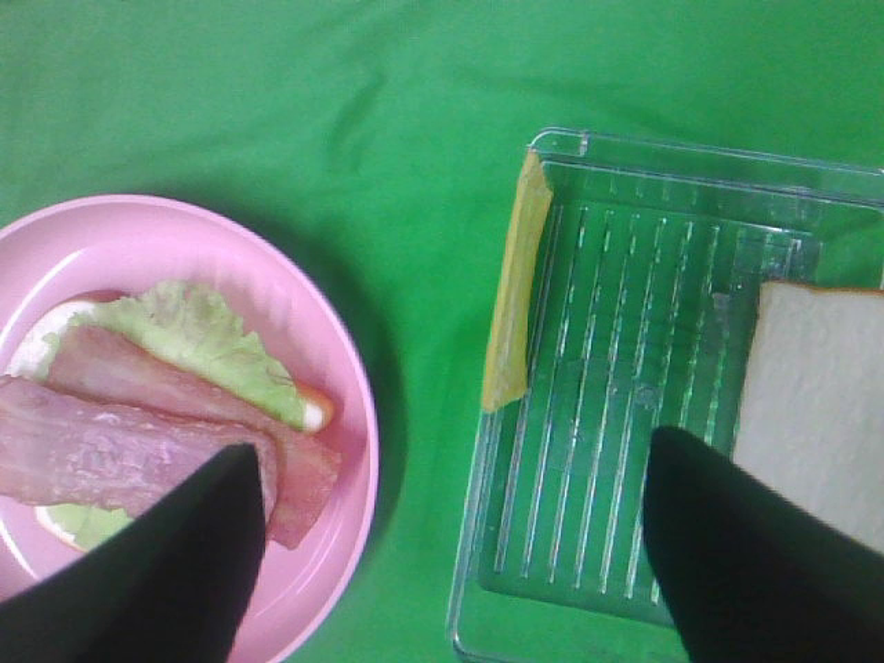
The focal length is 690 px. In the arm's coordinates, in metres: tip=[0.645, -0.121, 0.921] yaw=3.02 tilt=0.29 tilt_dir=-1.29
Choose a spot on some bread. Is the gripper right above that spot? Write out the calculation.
Bread: at (811, 408)
Spot straight below the gripper: (480, 339)
Gap right in the image ≈ 0.114 m
Gap up in the image ≈ -0.013 m
Image right, in the arm's axes = (cos(yaw), sin(yaw)) = (cos(3.02), sin(3.02)) = (-0.993, 0.121)
Image up, in the arm's axes = (-sin(yaw), cos(yaw)) = (-0.121, -0.993)
Move = gap right × image right + gap up × image up = 0.114 × (-0.993, 0.121) + (-0.013) × (-0.121, -0.993) = (-0.112, 0.027) m
Target = tip + move = (0.645, -0.121) + (-0.112, 0.027) = (0.533, -0.094) m
Length of the move = √((-0.112)² + 0.027²) = 0.115 m
Lined up (within 0.02 m)? 0.115 ≥ 0.02, so no
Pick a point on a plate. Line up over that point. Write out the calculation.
Plate: at (78, 247)
Spot straight below the gripper: (480, 339)
Gap right in the image ≈ -0.176 m
Gap up in the image ≈ 0.038 m
Image right, in the arm's axes = (cos(yaw), sin(yaw)) = (cos(3.02), sin(3.02)) = (-0.993, 0.121)
Image up, in the arm's axes = (-sin(yaw), cos(yaw)) = (-0.121, -0.993)
Move = gap right × image right + gap up × image up = -0.176 × (-0.993, 0.121) + 0.038 × (-0.121, -0.993) = (0.170, -0.059) m
Target = tip + move = (0.645, -0.121) + (0.170, -0.059) = (0.815, -0.180) m
Length of the move = √(0.170² + (-0.059)²) = 0.180 m
Lined up before moving (within 0.02 m)? 0.180 ≥ 0.02, so no
